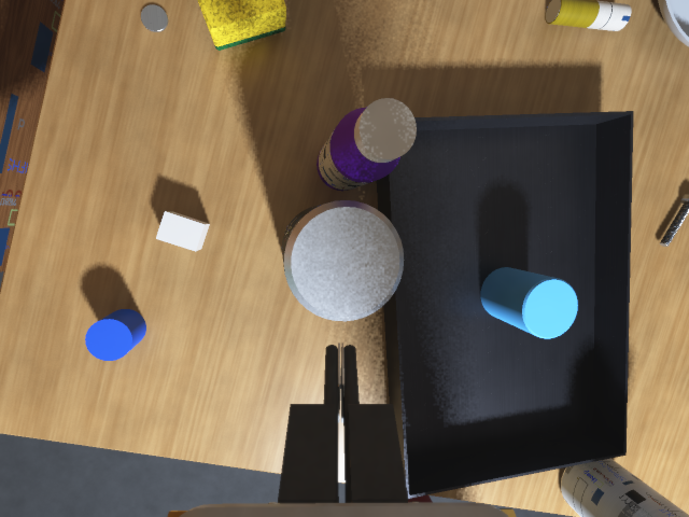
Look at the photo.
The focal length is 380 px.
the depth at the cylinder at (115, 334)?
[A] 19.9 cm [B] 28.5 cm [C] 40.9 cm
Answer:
B
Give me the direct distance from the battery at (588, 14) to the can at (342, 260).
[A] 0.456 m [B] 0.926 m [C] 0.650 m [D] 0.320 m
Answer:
D
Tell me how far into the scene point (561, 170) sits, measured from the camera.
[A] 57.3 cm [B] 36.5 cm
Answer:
B
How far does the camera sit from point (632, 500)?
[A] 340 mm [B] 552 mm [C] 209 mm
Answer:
A
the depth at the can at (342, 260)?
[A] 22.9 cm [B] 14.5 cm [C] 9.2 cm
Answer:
A
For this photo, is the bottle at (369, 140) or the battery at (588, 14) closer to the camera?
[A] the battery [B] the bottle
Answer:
B
